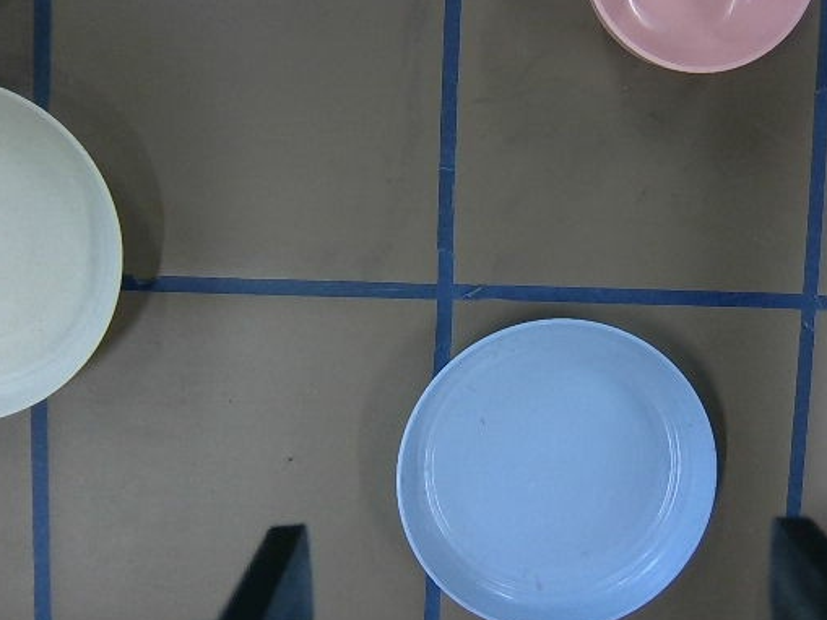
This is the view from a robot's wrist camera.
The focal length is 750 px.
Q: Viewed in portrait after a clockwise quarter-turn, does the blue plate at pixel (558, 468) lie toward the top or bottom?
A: Bottom
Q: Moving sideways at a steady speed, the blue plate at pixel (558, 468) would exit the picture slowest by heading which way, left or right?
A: Left
